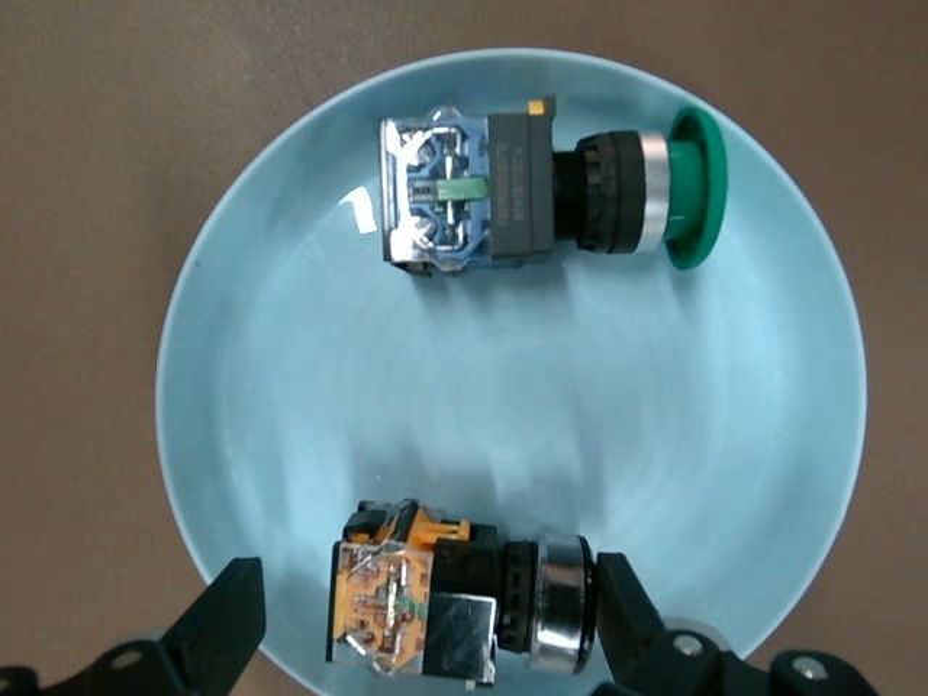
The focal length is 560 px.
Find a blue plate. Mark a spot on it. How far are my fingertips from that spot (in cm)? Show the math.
Where the fingertips would meet: at (433, 566), depth ≈ 16.4 cm
Blue plate: at (659, 412), depth ≈ 16.3 cm
Forward = object depth - fingertip depth = 16.3 - 16.4 = -0.1 cm
Right of the fingertips ≈ 6.6 cm
Down from the fingertips ≈ -4.5 cm
Distance = √(forward² + right² + down²) = √((-0.1)² + 6.6² + (-4.5)²) = 8.0 cm
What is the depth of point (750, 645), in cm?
15.4
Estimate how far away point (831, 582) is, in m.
0.172
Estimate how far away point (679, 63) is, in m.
0.154
